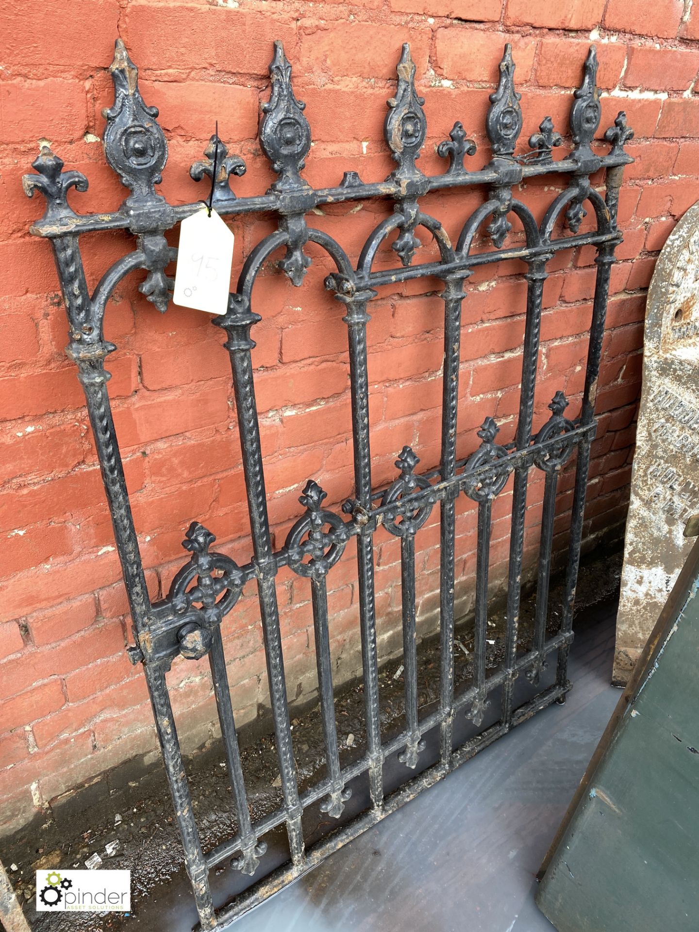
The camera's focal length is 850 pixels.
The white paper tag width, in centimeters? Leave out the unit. 6.4
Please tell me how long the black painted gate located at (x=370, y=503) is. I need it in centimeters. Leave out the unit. 120.0
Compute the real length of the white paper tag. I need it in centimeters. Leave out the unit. 12.1
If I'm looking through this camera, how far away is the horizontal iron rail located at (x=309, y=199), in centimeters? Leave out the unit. 108.1
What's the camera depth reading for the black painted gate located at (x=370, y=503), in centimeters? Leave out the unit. 127.7
